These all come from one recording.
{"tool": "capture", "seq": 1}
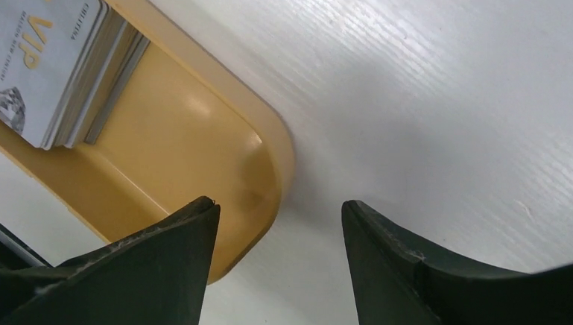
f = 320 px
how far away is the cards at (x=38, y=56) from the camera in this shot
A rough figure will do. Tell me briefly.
Somewhere near 152mm.
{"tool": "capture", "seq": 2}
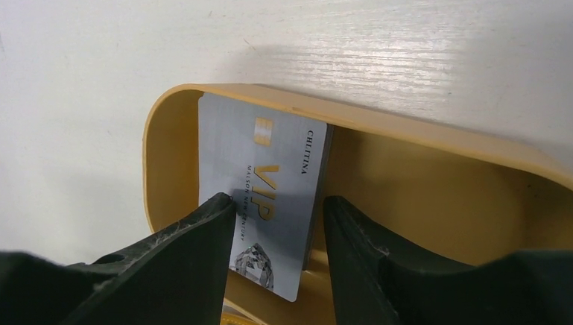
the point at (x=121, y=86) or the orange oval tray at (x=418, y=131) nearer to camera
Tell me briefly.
Should be the orange oval tray at (x=418, y=131).
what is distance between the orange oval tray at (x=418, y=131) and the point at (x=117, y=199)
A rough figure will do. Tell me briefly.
242mm
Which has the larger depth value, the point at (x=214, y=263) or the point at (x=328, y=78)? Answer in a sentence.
My answer is the point at (x=328, y=78).
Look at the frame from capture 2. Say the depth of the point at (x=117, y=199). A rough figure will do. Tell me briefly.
Maybe 261mm.
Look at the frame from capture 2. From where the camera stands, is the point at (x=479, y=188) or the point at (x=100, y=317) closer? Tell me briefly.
The point at (x=100, y=317), by the look of it.
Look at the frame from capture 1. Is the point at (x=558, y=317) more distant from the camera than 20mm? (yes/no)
yes
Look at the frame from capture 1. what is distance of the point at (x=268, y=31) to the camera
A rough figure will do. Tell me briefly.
Looks like 159mm.
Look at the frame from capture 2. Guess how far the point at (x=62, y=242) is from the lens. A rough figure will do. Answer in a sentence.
It's about 330mm away.
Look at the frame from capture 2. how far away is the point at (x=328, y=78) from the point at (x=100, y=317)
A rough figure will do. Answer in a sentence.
It's about 128mm.
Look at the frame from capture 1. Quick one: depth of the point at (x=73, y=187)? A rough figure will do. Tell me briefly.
About 176mm from the camera.
